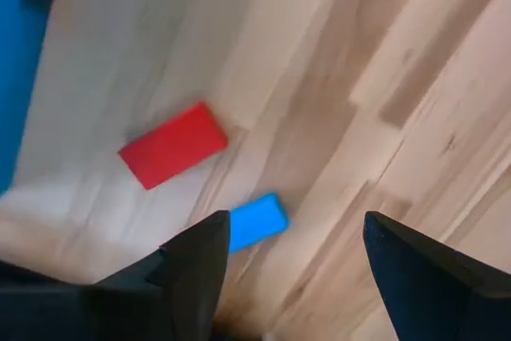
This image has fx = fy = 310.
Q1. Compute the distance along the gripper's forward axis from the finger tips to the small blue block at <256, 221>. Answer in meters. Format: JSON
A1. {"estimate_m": 0.090}

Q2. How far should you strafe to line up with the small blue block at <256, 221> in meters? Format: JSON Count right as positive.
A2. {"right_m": -0.023}

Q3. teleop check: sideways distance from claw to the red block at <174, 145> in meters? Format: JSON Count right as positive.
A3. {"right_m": -0.072}

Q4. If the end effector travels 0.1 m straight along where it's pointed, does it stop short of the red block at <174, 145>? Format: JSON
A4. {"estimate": false}

